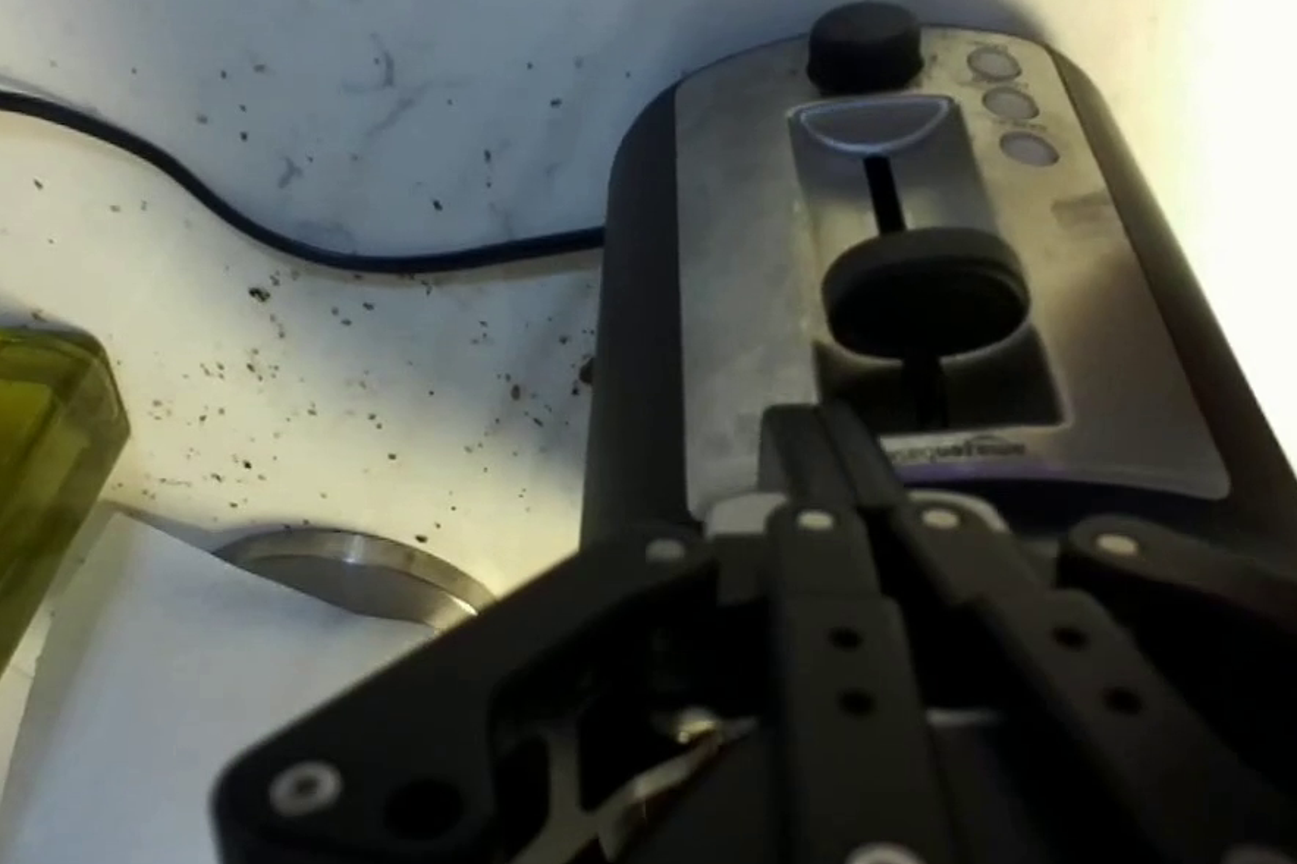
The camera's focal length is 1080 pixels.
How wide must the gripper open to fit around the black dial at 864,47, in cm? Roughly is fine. 3 cm
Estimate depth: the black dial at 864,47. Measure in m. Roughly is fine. 0.27 m
